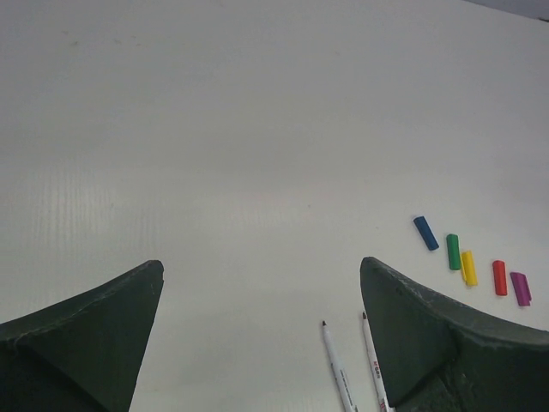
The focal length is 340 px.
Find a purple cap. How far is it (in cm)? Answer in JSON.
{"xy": [519, 279], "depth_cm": 41.3}
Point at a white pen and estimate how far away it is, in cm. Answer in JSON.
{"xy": [340, 375], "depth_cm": 30.3}
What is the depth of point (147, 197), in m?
0.299
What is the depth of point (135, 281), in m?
0.118
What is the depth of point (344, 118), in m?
0.409
